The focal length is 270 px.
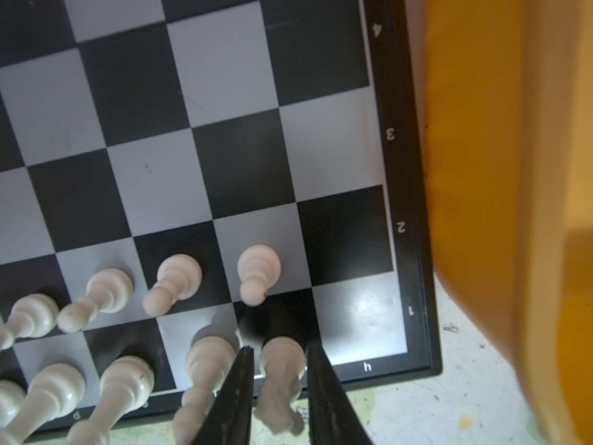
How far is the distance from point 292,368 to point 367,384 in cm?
4.2

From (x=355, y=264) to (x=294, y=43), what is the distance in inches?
2.99

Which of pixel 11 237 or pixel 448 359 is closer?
pixel 11 237

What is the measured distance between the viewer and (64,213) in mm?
97

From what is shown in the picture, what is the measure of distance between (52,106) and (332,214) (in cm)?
10.6

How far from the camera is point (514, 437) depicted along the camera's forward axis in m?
0.14

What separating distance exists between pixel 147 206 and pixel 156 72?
4.4 cm

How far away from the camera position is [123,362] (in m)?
0.11

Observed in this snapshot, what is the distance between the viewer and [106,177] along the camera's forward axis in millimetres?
95

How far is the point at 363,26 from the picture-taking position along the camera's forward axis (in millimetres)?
87

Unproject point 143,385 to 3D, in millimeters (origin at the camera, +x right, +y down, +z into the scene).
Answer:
(-60, 60, 106)

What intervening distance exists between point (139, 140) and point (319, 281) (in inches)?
3.22

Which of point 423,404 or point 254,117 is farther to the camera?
point 423,404

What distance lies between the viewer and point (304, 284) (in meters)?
0.10

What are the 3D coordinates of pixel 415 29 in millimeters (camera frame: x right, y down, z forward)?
(43, -65, 97)

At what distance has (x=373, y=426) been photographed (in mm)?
140

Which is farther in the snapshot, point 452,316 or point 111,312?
point 452,316

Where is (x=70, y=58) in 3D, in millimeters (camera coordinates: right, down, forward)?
(-77, -53, 86)

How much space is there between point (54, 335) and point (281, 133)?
0.393 feet

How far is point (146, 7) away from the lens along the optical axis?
0.08 meters

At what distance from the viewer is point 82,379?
11.1 centimetres
